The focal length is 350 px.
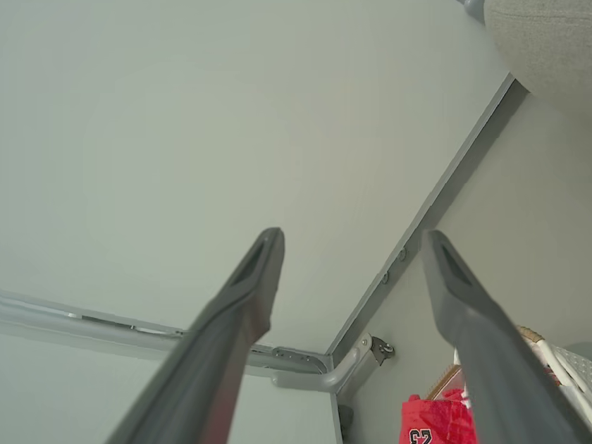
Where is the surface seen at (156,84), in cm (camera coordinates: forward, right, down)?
(67.1, -25.2, -25.1)

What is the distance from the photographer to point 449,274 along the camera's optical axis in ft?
0.269

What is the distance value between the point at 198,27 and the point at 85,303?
28.42 inches

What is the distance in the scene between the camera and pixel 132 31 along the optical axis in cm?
62.4

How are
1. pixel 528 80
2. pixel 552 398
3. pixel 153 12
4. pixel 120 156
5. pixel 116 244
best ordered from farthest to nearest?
pixel 116 244
pixel 120 156
pixel 153 12
pixel 528 80
pixel 552 398

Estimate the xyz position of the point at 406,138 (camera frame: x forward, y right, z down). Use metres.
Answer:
(0.733, 0.240, -0.182)

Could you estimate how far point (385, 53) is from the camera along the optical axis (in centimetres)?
65.3

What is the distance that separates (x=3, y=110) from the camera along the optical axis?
66.9cm

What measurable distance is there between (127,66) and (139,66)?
20mm

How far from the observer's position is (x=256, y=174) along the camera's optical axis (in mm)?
772

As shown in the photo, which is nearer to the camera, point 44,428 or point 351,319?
point 44,428

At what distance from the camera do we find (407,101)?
0.696 m

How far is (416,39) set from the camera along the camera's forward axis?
0.640 meters

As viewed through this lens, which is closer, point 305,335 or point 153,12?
point 153,12

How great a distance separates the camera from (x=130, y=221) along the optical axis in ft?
2.675

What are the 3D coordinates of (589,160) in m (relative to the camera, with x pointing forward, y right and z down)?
(0.513, 0.488, -0.105)

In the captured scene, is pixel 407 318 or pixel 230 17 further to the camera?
pixel 407 318

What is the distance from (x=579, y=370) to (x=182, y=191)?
2.475 ft

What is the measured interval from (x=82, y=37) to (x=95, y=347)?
26.15 inches

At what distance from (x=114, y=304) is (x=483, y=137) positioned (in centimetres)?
101.1

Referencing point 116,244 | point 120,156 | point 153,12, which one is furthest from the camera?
point 116,244

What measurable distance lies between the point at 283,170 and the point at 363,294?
0.425 metres

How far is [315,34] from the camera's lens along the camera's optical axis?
0.642 meters
